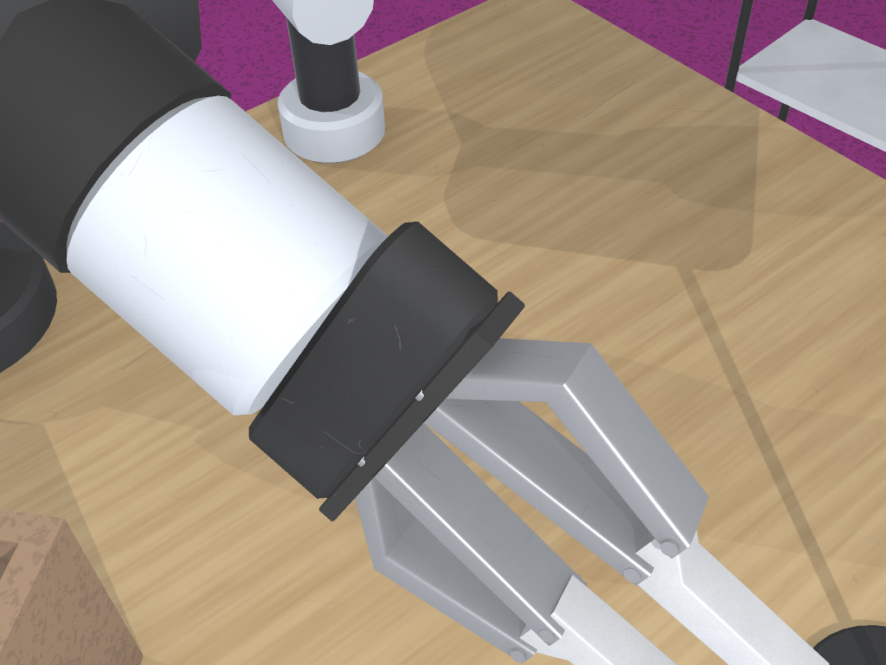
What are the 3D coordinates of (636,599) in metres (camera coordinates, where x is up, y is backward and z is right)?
(-0.127, -0.486, 0.092)

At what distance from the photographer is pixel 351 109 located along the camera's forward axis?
695 millimetres

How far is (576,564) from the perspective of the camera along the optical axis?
0.499 m

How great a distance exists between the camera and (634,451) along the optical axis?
0.828ft

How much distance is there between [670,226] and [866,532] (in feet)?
0.771

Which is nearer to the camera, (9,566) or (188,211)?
(188,211)

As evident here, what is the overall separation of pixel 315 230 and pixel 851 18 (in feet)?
8.478

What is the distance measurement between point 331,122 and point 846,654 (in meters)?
0.446

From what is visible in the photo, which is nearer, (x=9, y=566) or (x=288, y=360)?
(x=288, y=360)

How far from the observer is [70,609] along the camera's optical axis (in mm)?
397

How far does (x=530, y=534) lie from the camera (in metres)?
0.301

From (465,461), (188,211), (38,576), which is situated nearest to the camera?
(188,211)

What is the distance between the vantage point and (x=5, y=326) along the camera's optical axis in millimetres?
575

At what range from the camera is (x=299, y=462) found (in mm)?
298

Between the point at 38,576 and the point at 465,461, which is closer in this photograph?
the point at 38,576

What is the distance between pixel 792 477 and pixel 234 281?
371 millimetres

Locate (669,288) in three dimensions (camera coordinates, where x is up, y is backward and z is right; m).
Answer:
(0.027, -0.622, 0.138)

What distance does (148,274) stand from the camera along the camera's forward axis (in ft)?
0.845

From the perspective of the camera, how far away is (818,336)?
1.944 ft

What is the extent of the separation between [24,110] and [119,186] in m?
0.030

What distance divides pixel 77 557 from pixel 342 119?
1.237ft

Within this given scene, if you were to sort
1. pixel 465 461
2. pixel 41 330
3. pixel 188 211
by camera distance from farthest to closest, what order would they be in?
1. pixel 41 330
2. pixel 465 461
3. pixel 188 211

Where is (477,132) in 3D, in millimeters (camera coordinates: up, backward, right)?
(143, -731, 24)
